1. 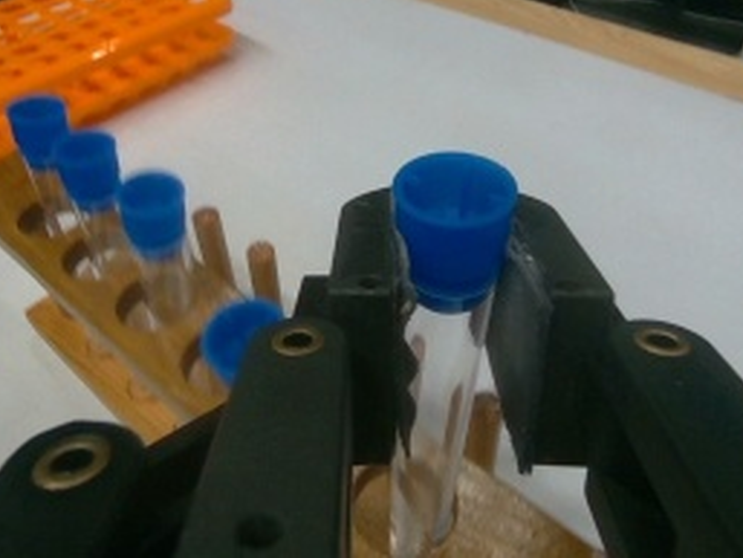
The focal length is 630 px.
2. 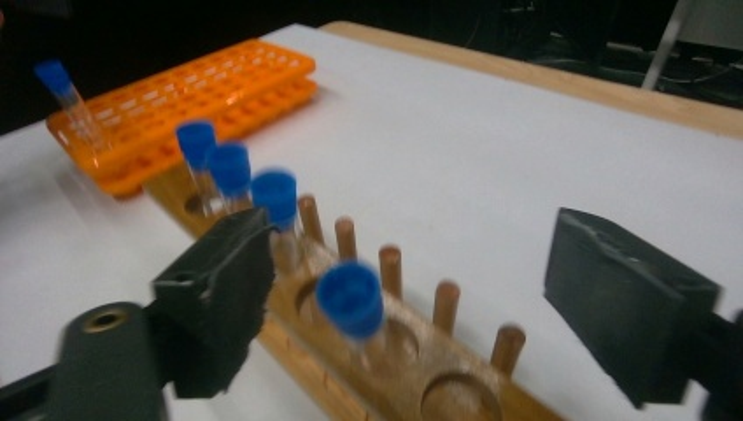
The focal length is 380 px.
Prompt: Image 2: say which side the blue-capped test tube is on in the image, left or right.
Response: left

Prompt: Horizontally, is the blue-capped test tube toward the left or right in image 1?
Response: left

